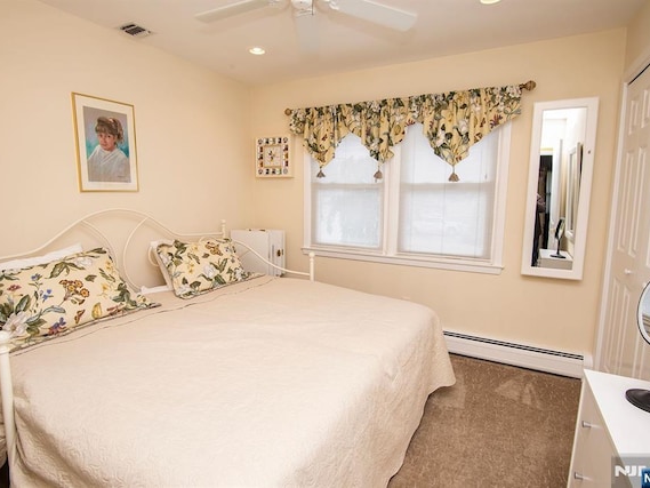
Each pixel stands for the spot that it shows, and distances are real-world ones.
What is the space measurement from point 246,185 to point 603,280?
3.17 m

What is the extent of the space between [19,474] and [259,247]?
2.44 metres

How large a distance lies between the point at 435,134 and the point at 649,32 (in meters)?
1.31

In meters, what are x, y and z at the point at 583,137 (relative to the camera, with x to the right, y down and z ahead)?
(1.81, -0.75, 2.58)

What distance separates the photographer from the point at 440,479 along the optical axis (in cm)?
174

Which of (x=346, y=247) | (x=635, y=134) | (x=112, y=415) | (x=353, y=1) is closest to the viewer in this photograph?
(x=112, y=415)

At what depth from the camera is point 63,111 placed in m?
2.27

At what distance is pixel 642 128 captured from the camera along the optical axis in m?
2.07

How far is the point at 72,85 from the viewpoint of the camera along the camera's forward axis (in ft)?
7.55

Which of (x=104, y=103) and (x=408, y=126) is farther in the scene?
(x=408, y=126)

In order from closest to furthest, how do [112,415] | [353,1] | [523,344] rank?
1. [112,415]
2. [353,1]
3. [523,344]

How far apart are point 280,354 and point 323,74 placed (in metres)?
2.78

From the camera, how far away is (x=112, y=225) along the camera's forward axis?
2598 millimetres

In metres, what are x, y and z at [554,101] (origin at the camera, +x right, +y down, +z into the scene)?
(1.63, -1.02, 2.62)

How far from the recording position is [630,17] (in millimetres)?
2286

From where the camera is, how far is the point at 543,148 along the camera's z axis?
270 centimetres

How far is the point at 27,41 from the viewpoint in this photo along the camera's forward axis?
208cm

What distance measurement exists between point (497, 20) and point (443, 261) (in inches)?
69.1

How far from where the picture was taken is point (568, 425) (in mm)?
2151

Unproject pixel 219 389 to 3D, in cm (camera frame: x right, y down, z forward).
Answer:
(-38, 52, 131)

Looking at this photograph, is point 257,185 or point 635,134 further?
point 257,185

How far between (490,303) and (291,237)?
1.97 metres

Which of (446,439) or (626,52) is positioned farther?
(626,52)
